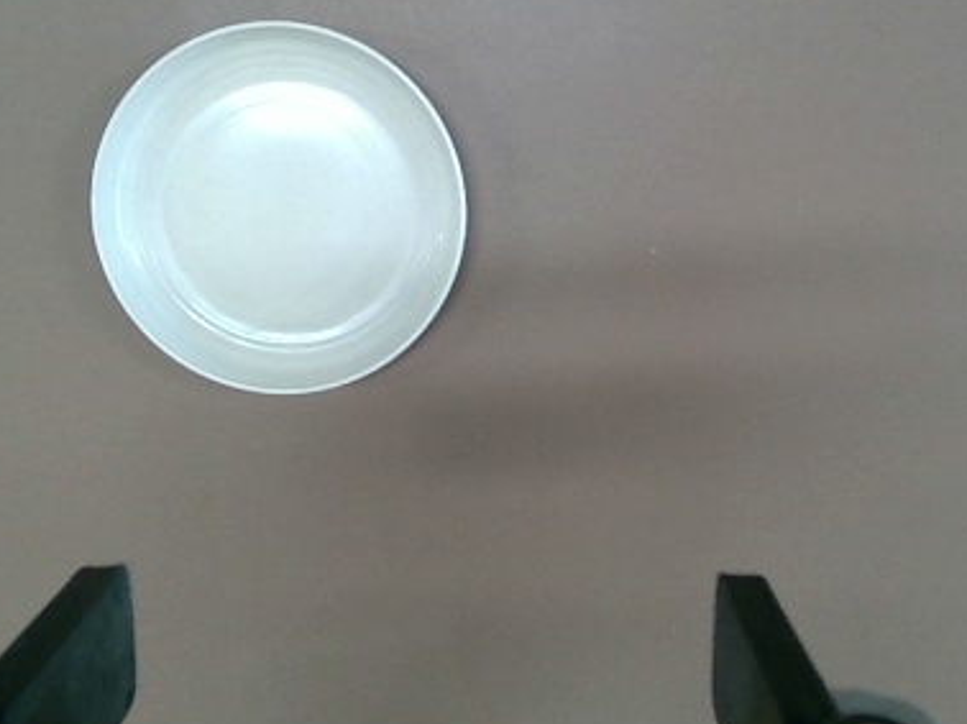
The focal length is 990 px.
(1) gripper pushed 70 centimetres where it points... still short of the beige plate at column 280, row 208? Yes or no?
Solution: no
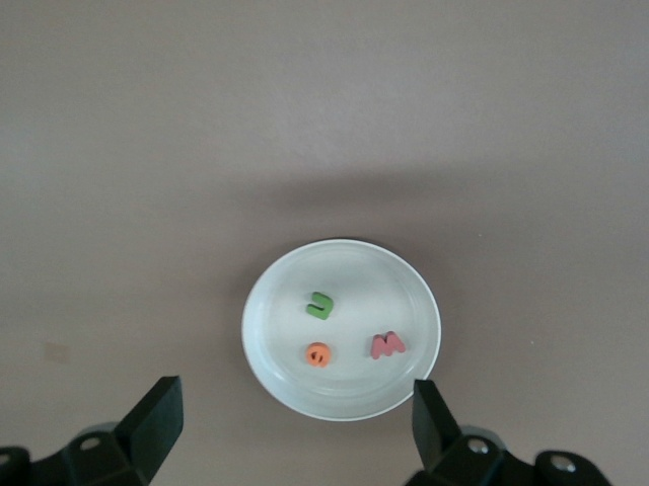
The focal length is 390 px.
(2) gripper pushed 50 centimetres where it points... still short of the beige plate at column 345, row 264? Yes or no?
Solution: no
